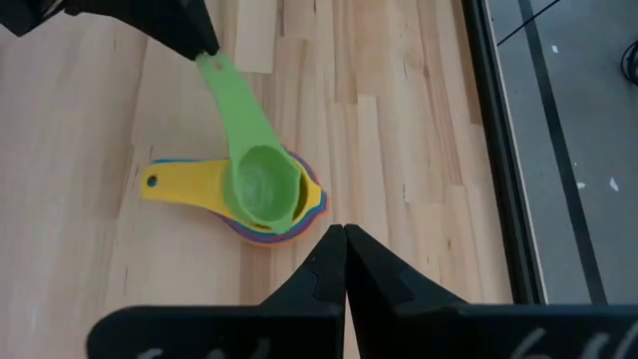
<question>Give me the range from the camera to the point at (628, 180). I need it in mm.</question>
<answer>1481</answer>
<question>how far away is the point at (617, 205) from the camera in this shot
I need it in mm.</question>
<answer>1437</answer>
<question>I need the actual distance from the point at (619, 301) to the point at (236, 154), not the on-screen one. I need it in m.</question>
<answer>1.766</answer>
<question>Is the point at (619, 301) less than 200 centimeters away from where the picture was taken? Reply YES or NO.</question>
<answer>YES</answer>
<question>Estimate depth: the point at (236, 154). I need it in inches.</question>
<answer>9.5</answer>
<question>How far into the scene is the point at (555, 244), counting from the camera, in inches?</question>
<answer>52.6</answer>
